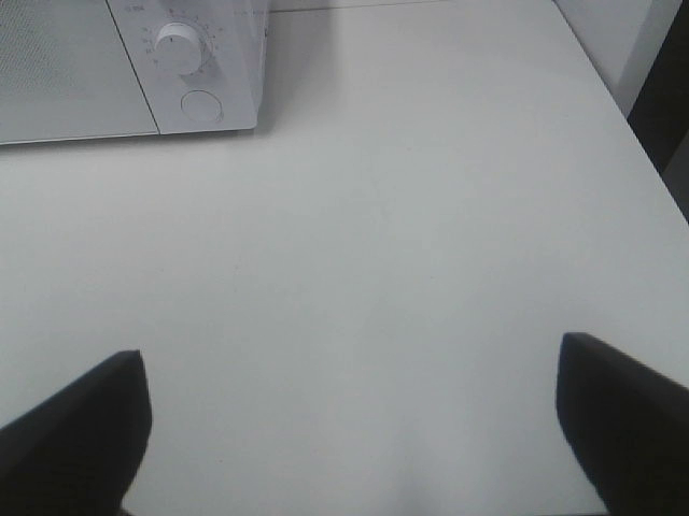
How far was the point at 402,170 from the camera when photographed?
49.3cm

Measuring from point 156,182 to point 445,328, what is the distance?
0.292 m

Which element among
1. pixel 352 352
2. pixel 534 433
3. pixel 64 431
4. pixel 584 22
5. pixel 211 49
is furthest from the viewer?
pixel 584 22

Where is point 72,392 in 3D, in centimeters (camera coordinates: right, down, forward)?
(-4.9, 2.8, 9.8)

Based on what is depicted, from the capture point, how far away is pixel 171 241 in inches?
17.76

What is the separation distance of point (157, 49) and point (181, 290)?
19.0 cm

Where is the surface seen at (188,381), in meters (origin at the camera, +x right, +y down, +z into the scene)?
(-0.107, 0.098, 0.372)

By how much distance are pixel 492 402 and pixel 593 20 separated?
44.4 centimetres

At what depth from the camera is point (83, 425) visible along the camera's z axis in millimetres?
92

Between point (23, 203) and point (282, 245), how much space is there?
0.795 feet

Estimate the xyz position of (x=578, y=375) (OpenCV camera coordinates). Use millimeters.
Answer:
(48, 28, 110)

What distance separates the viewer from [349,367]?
0.373m

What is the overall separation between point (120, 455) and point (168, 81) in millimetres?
419

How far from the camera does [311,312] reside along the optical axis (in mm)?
402

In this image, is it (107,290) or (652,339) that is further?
(107,290)

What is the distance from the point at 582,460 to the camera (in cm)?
11.2

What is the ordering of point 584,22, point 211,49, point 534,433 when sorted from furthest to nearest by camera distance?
point 584,22 → point 211,49 → point 534,433

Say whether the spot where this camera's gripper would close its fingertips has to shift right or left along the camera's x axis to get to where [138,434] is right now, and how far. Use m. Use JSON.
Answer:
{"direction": "left", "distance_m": 0.043}

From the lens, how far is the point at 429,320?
0.393 m

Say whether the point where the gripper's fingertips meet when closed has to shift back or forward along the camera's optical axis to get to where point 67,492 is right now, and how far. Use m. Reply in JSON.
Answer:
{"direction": "back", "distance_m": 0.033}

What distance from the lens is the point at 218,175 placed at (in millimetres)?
498

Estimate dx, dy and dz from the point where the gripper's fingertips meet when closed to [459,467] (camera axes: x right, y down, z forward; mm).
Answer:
(69, 108, 209)

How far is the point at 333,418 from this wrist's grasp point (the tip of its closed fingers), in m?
0.246

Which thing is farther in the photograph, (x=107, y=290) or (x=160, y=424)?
(x=107, y=290)

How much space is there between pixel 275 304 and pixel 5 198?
0.917ft

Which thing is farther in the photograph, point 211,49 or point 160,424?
point 211,49

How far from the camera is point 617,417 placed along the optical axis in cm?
9.8
